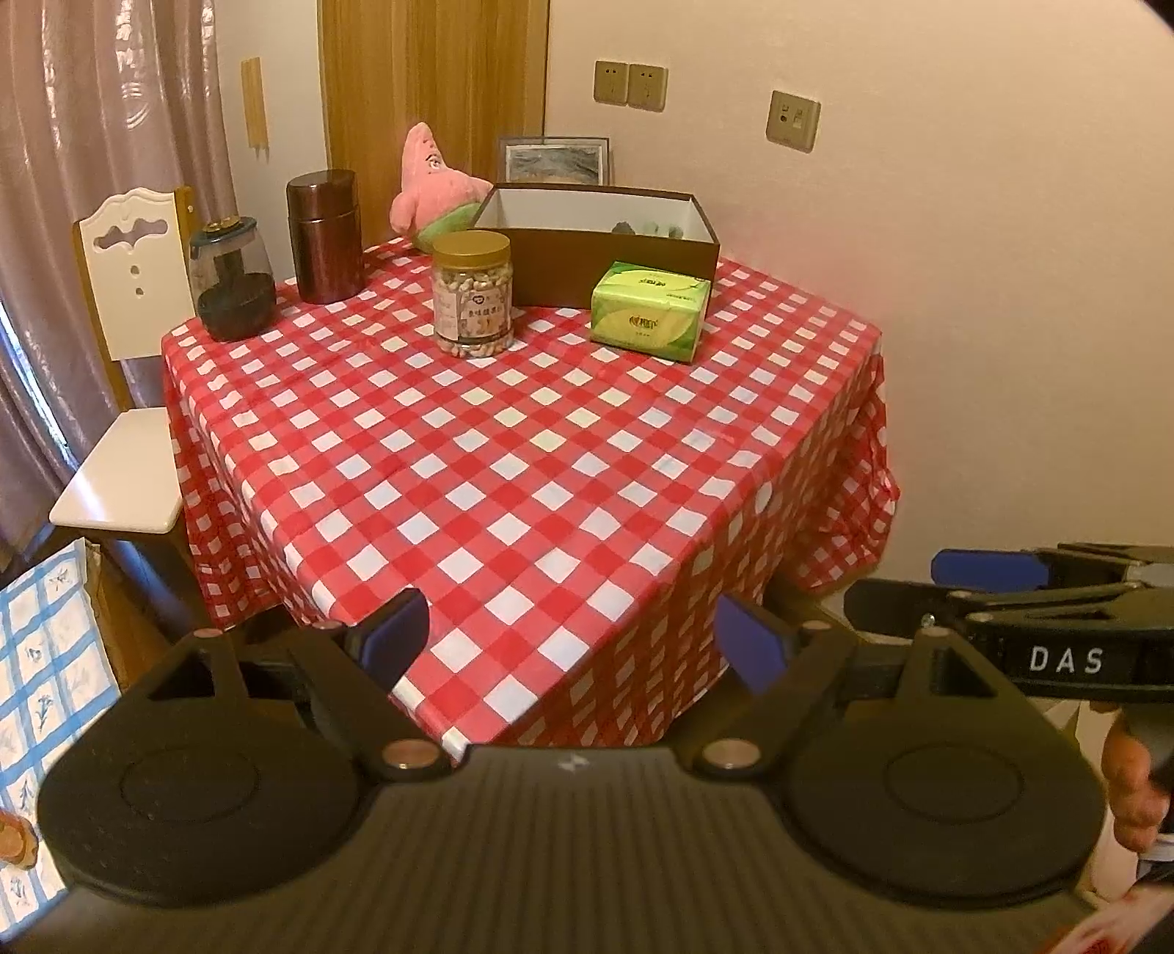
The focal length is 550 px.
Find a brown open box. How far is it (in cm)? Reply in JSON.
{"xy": [610, 250], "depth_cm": 68.9}
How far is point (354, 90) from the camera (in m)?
0.708
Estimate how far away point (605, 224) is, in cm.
89.0
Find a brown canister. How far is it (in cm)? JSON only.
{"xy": [325, 235], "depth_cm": 69.3}
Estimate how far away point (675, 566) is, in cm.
44.2
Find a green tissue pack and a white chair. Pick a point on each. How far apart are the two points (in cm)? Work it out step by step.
Green tissue pack: pixel (650, 312), depth ≈ 63.0 cm
White chair: pixel (125, 382), depth ≈ 105.9 cm
Difference across the image ≈ 125.0 cm
Depth difference = 105.9 - 63.0 = 42.9 cm
Distance = √(difference across the image² + depth difference²) = √(125.0² + 42.9²) = 132.2 cm
